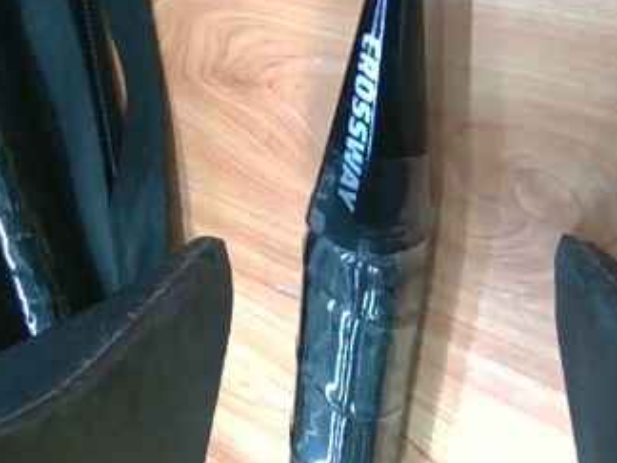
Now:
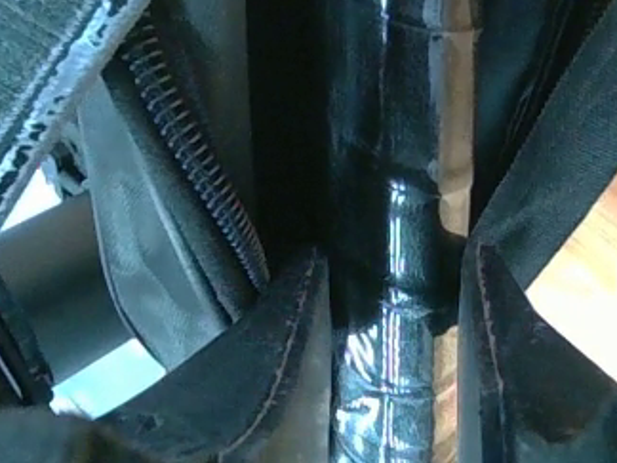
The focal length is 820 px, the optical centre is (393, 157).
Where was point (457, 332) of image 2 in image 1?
moved
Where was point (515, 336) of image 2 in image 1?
on the gripper
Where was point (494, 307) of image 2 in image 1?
on the gripper
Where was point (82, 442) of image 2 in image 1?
on the gripper
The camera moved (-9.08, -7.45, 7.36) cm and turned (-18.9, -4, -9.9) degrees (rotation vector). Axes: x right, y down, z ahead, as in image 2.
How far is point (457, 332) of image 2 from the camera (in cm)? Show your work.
Same point in image 1: it moved, so can't triangulate
Depth ≈ 9.8 cm
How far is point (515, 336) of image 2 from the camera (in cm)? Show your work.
Same point in image 1: it moves with the camera, so can't triangulate
Depth ≈ 9.6 cm
